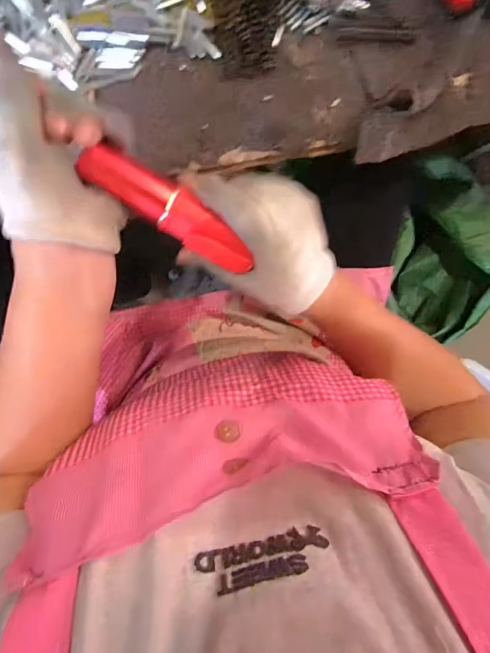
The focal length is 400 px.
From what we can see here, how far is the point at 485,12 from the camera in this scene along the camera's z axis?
1.157 ft

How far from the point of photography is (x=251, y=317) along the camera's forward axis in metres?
0.535

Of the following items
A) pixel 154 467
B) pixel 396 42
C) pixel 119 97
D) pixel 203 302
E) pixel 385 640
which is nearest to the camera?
pixel 385 640

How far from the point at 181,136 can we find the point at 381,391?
0.874ft

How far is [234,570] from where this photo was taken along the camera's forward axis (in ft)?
0.651

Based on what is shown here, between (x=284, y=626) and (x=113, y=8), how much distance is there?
1.397 feet

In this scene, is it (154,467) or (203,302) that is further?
(203,302)

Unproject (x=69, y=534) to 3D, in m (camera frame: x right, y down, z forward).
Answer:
(-0.096, 0.114, 0.216)

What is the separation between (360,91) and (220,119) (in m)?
0.130

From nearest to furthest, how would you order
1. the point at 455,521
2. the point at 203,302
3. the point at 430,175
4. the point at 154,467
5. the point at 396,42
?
the point at 455,521 → the point at 154,467 → the point at 396,42 → the point at 203,302 → the point at 430,175

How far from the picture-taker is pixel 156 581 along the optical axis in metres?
0.193

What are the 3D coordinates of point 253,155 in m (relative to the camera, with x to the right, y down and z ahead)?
(0.008, -0.151, 0.348)

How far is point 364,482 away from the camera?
0.736 feet

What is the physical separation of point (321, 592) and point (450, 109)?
0.406 m

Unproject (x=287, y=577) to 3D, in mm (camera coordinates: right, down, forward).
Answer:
(20, 121, 190)

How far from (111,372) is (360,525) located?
35.6 centimetres

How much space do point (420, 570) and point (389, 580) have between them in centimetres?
1.6

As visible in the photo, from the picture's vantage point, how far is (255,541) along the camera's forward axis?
0.693 ft

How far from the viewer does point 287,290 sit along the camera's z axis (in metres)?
0.301

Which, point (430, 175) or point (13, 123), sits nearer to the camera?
point (13, 123)

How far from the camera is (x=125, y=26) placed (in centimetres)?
31.6

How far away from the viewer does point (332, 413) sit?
278 millimetres

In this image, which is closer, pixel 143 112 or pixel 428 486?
pixel 428 486
